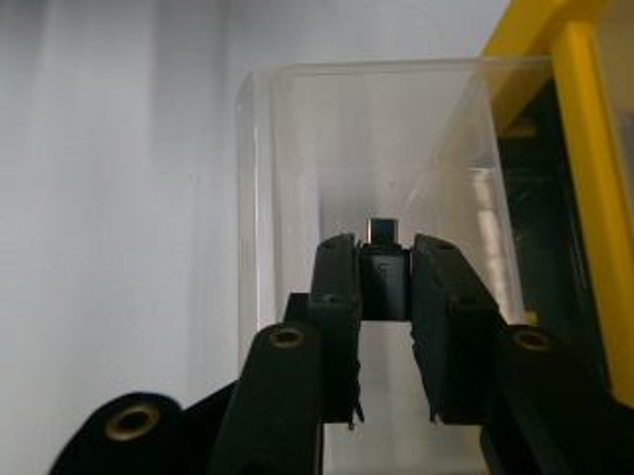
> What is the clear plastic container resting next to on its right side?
A yellow-framed object
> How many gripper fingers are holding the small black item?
Two
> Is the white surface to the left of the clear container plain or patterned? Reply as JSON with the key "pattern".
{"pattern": "plain"}
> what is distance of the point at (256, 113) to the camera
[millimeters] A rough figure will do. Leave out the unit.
132
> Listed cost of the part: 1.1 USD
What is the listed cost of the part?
The listed cost of the part is 1.1 USD.
